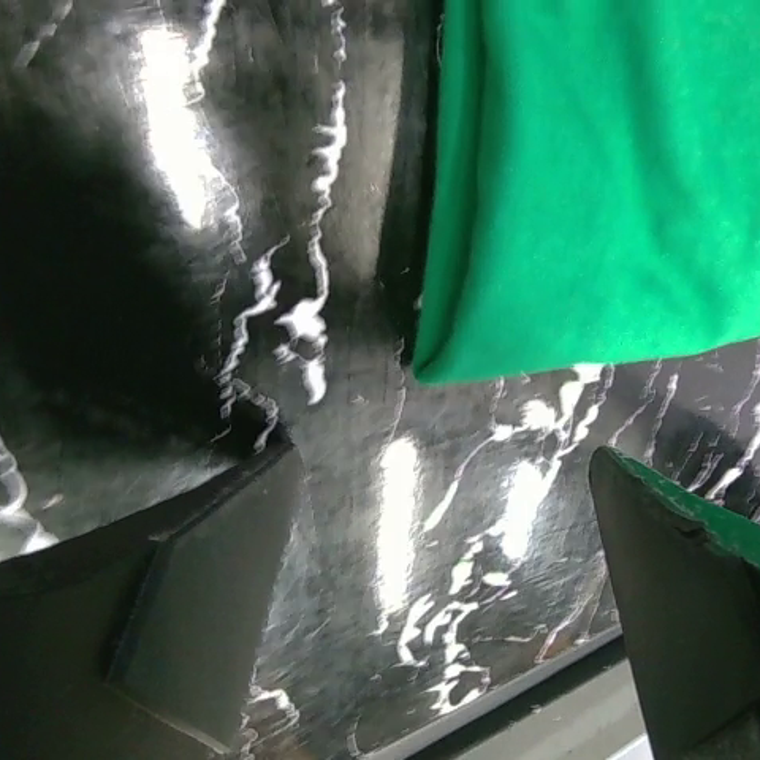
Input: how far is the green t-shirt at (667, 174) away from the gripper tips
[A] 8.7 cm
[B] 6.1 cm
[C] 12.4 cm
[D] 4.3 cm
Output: A
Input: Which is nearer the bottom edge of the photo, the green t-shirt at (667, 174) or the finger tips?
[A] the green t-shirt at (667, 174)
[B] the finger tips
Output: B
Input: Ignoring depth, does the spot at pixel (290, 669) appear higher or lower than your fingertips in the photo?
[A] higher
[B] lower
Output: B
